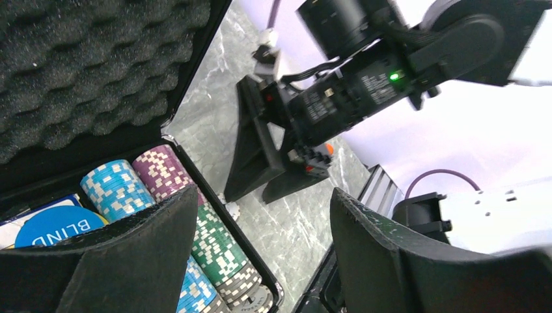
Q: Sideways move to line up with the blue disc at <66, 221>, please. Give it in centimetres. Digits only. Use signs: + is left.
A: +13.8
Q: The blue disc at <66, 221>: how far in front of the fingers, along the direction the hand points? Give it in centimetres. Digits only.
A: 0.5
